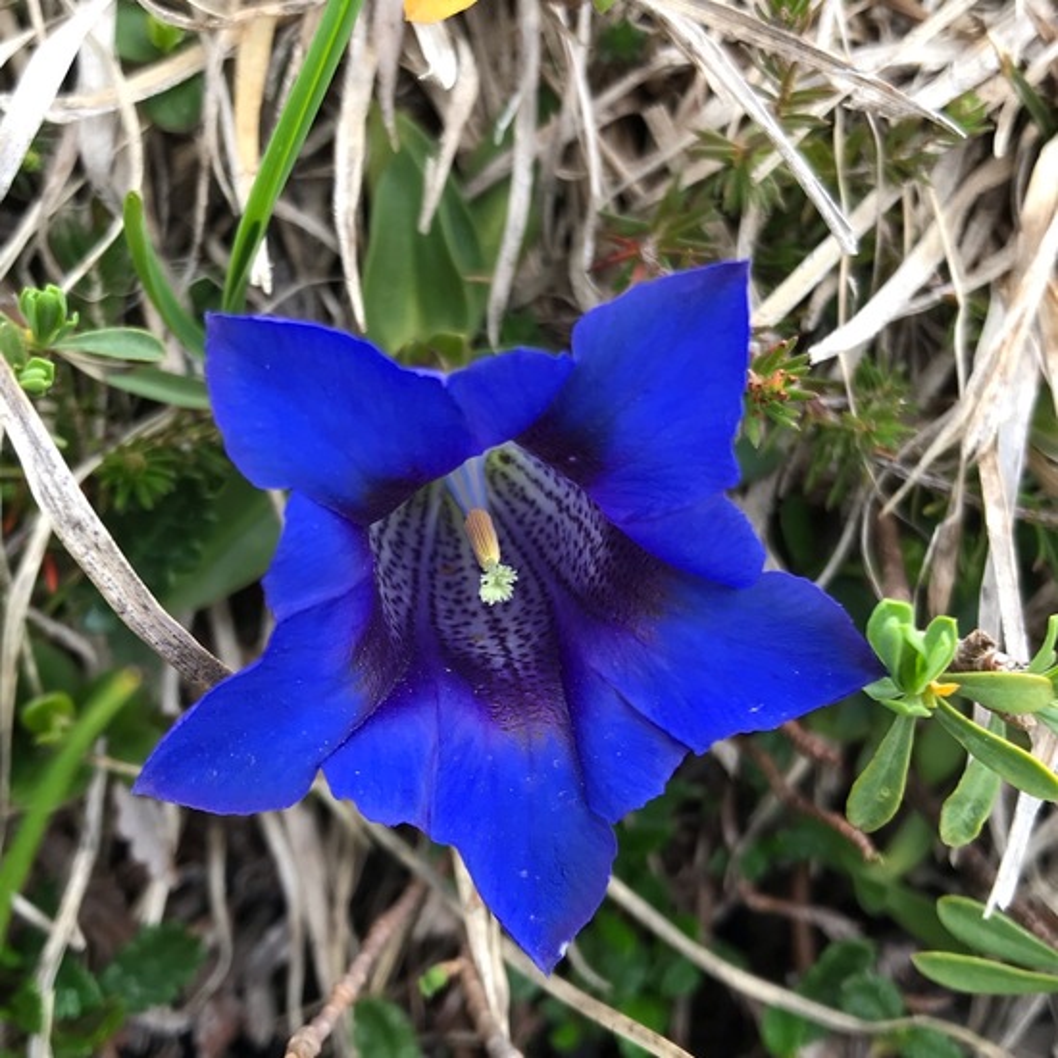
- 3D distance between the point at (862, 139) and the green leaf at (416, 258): 3.6 centimetres
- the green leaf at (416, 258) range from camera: 16.7 centimetres
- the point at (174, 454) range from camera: 16.4 centimetres
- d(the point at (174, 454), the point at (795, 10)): 5.8 centimetres
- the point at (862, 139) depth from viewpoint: 16.7 centimetres
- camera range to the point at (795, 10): 15.8 centimetres
